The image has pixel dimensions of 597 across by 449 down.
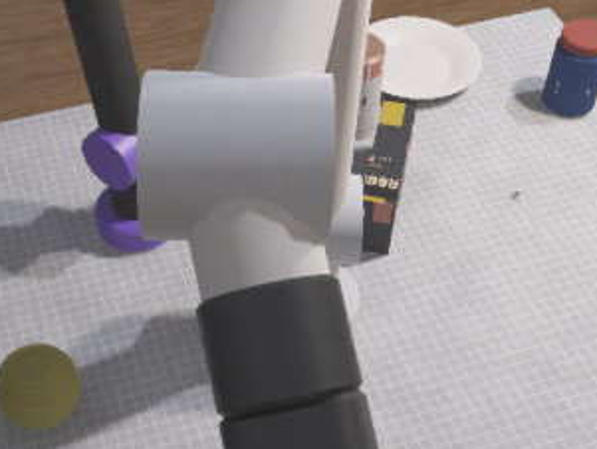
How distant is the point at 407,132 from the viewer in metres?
1.247

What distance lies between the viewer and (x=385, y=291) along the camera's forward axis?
1.188 meters

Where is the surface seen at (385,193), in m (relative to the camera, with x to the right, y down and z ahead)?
(0.092, -0.033, 1.177)

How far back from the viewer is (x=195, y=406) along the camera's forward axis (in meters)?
1.072

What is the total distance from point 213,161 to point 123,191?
2.183 ft

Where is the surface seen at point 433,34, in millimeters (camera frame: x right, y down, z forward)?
(180, -256, 1487)

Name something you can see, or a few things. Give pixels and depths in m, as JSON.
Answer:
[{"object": "box", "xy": [385, 173], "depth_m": 1.198}, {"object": "plate", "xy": [425, 58], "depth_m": 1.464}, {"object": "jar", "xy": [578, 68], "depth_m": 1.337}]

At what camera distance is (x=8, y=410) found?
3.283 ft

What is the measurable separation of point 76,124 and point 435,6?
1.507 meters

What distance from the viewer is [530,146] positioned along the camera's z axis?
1358 millimetres

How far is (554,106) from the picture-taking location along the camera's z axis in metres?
1.390

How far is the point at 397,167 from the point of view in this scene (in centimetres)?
120.5

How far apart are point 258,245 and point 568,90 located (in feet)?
3.051

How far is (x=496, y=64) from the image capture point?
4.812 ft

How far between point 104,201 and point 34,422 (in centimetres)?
30.0
